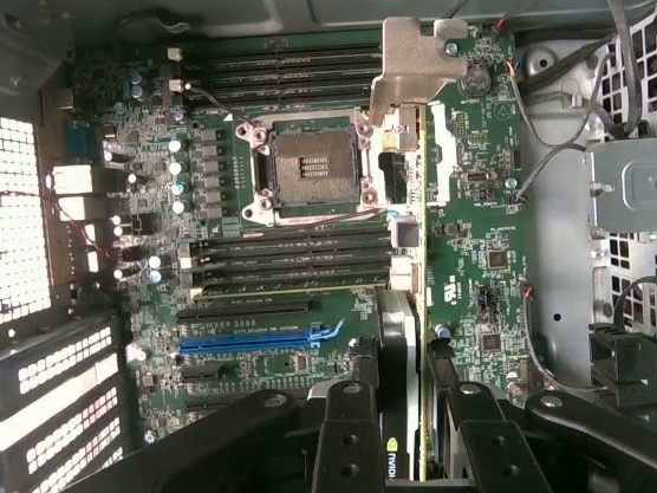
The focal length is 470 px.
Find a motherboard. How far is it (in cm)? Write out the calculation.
Position in the image: (268, 215)
Edge pixels: (108, 247), (524, 211)
Size in the image = sqrt((524 - 108)^2 + (247 - 211)^2) = 418 px
Real size ≈ 28.8 cm
Depth = focal length * real size / size in the image = 470 * 28.8 / 418 = 32.4 cm
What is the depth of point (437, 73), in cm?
12.9
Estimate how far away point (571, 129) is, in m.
0.34
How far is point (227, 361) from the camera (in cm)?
32.3
